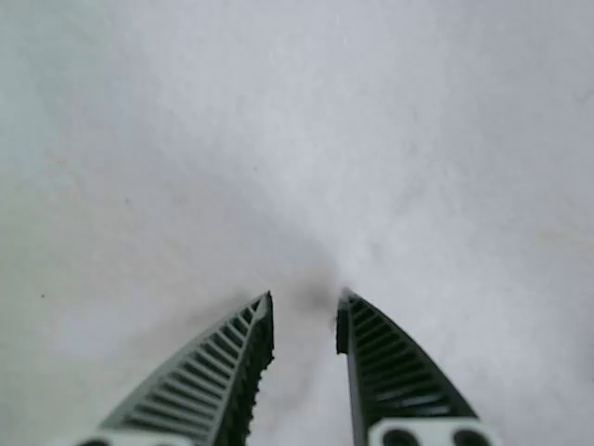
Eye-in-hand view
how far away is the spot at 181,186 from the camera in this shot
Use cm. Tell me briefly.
The spot at 181,186 has a depth from the camera of 14.2cm.
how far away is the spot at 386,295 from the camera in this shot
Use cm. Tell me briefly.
The spot at 386,295 has a depth from the camera of 14.7cm.
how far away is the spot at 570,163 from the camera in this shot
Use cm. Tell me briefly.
The spot at 570,163 has a depth from the camera of 14.0cm.
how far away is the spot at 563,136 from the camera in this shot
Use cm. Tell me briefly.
The spot at 563,136 has a depth from the camera of 14.0cm.
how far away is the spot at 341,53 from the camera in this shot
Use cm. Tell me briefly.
The spot at 341,53 has a depth from the camera of 13.8cm.
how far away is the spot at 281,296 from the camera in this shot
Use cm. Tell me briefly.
The spot at 281,296 has a depth from the camera of 14.7cm.
